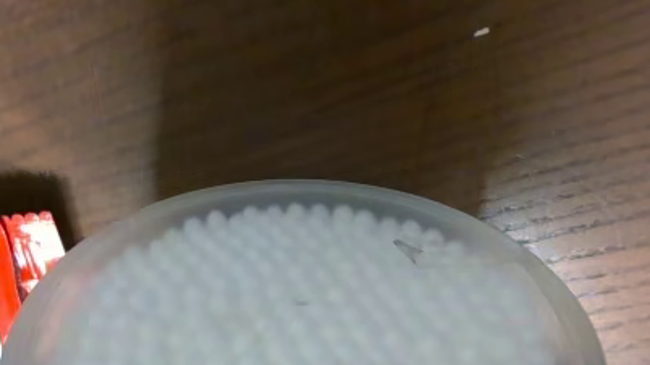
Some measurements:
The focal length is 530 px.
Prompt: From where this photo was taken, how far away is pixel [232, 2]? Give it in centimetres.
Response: 10.0

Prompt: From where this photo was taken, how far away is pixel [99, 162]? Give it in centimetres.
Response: 11.5

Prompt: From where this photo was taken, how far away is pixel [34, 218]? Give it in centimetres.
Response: 11.1

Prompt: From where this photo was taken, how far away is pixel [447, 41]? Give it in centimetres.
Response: 10.0

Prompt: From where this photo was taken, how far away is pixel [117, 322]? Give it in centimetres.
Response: 7.2

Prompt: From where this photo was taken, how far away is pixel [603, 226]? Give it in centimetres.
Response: 11.1

